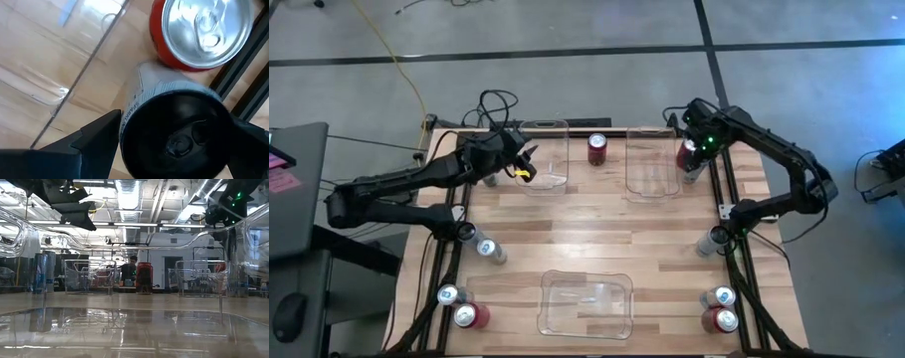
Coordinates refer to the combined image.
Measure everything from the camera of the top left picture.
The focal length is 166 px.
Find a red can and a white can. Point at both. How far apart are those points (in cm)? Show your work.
Red can: pixel (202, 30), depth ≈ 9.3 cm
White can: pixel (163, 95), depth ≈ 7.9 cm
Offset in the image plane ≈ 4.3 cm
Depth offset = 9.3 - 7.9 = 1.4 cm
Straight-line distance = √(offset in the image plane² + depth offset²) = √(4.3² + 1.4²) = 4.5 cm
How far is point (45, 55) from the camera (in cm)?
20.4
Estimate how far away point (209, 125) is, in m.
0.083
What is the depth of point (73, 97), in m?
0.222
